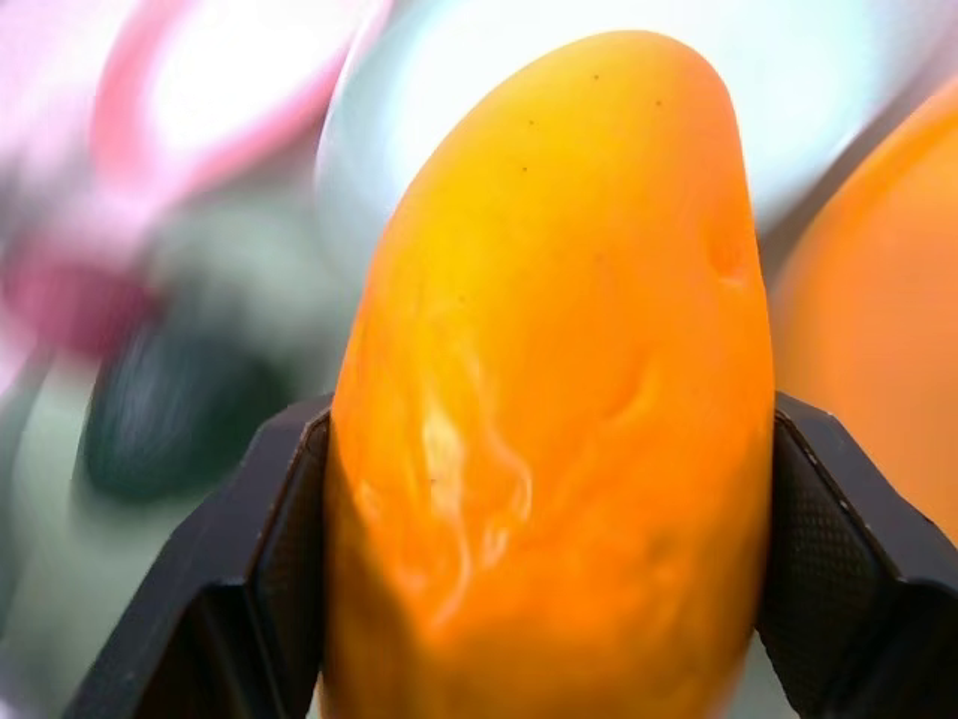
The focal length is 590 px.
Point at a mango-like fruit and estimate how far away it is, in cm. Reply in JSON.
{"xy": [550, 468], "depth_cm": 6.0}
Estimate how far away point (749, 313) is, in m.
0.07
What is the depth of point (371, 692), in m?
0.06
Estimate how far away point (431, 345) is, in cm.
6.4
